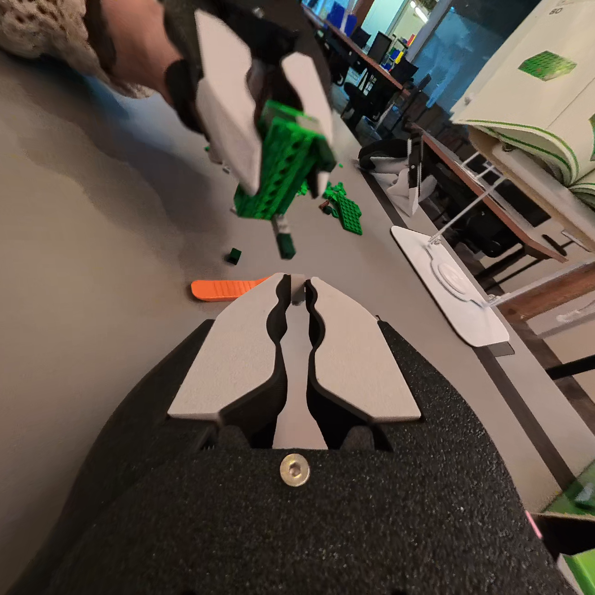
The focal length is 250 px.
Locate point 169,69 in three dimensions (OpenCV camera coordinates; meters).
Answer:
(-0.070, -0.126, 0.138)

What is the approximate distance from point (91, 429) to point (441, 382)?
0.465ft

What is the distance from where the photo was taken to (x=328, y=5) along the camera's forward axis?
4727 mm

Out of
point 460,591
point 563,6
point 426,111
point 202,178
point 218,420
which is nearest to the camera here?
point 460,591

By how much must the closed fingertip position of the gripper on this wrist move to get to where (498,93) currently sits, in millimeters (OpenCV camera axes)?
(228, -221, 139)

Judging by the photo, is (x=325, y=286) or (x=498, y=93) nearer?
(x=325, y=286)

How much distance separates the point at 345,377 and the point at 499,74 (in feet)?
1.370

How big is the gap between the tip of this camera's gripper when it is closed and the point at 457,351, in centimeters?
26.4

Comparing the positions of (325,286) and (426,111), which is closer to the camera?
(325,286)

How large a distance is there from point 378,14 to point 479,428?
7.173 metres

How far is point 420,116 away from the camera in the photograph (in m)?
4.567

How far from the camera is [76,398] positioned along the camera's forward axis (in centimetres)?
11.3

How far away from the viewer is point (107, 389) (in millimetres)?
120

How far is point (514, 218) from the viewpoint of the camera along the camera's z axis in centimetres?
147.7

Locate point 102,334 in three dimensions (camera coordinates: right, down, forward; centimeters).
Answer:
(-10.3, 2.0, 13.2)

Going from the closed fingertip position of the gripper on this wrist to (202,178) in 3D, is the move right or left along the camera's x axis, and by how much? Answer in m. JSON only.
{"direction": "left", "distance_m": 0.094}

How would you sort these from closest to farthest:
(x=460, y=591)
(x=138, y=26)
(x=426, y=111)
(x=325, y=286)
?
(x=460, y=591) < (x=325, y=286) < (x=138, y=26) < (x=426, y=111)

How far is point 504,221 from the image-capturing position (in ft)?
4.404

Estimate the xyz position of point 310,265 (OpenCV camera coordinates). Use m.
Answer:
(0.014, -0.033, 0.257)

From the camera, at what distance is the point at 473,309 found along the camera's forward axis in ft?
1.288

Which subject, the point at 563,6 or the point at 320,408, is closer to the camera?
the point at 320,408

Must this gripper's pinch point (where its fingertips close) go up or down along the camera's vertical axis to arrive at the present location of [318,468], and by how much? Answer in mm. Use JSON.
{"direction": "down", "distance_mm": 44}

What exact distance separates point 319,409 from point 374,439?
0.017 m

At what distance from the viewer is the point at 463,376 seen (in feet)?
0.914

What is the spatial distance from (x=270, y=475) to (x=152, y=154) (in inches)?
11.02

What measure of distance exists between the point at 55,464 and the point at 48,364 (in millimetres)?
43

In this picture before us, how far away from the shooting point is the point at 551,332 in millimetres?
2750
